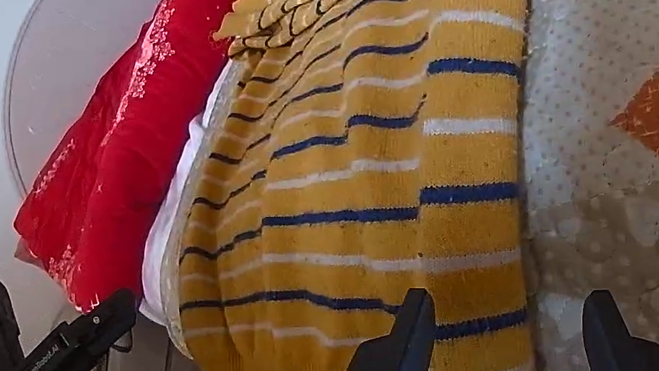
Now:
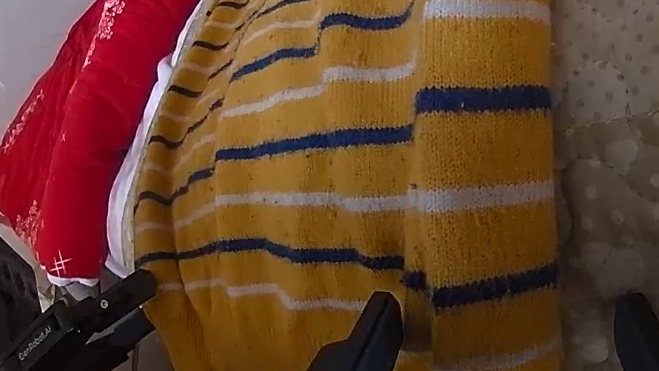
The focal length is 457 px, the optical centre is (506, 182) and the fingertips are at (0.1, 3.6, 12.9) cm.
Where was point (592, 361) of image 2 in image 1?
out of view
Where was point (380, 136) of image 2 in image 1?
[397, 214]
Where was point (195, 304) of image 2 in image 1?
[238, 344]
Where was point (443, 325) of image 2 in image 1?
[441, 352]
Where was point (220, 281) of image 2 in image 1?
[265, 324]
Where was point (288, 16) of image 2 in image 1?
[318, 105]
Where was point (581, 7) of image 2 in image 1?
[541, 117]
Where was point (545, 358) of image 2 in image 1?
out of view
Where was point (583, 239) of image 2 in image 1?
[546, 290]
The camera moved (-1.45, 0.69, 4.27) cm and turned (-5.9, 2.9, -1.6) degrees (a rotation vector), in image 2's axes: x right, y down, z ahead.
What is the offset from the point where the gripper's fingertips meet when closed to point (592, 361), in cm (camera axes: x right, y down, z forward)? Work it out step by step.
Same point in image 1: out of view, so can't triangulate
Depth by eye ≈ 12.2 cm
Right of the camera ≈ 2.5 cm
Down from the camera ≈ 5.1 cm
Offset = (right, down, depth) - fingertips = (2.5, 5.1, 12.2) - (0.1, 3.6, 12.9) = (2.4, 1.5, -0.7) cm
Between the fingers? maybe
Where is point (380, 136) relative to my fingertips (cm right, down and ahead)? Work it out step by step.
Same point in image 1: (397, 214)
Lens distortion: small
Corrected for the turn = (397, 214) rotated by (5.9, -2.9, 1.6) degrees = (372, 164)
Parallax in y = 164 - 136 = 28 px
Pixels from centre = 164 - 182 = -18 px
Depth = (focal length · move down - pixels from centre · move ahead) / parallax = (457 · 0.69 - (-18) · 4.27) / 28 = (315.33 - (-76.86)) / 28 = 392.19 / 28 = 14.0 cm
Right of the camera = (x - centre x) · depth / focal length = (380 - 506) · 14.0 / 457 = -3.9 cm
Down from the camera = (y - centre y) · depth / focal length = (136 - 182) · 14.0 / 457 = -1.4 cm
Offset = (right, down, depth) - fingertips = (-3.9, -1.4, 14.0) - (0.1, 3.6, 12.9) = (-4.0, -5.0, 1.1) cm
Between the fingers? no
